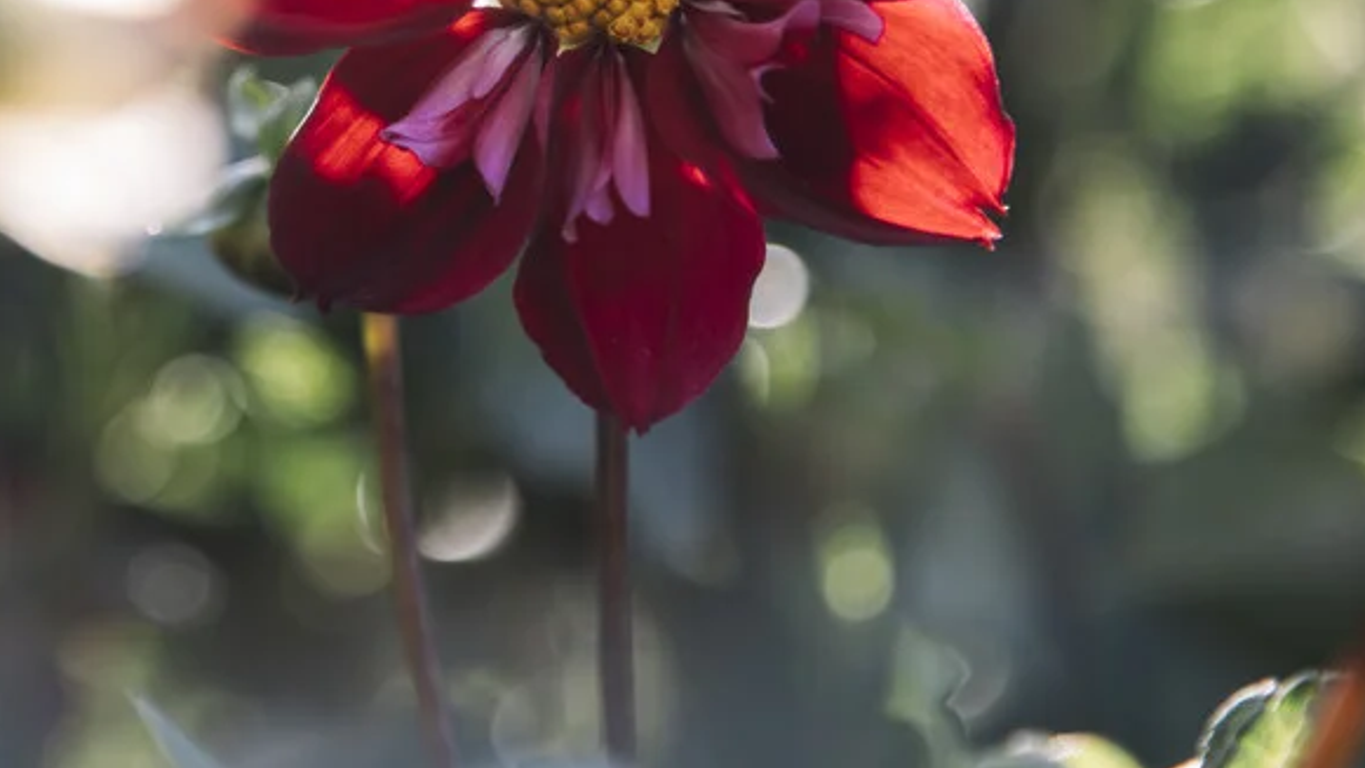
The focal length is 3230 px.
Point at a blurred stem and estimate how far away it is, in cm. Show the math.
Pixel: (616, 585)
Endpoints: (612, 416), (621, 764)
Size in the image = sqrt((621 - 612)^2 + (764 - 416)^2) = 348 px
Actual size ≈ 2.8 cm
Depth = focal length * actual size / size in the image = 3230 * 2.8 / 348 = 26.0 cm
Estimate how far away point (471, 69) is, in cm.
26.6
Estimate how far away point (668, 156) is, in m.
0.26
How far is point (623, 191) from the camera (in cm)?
25.5
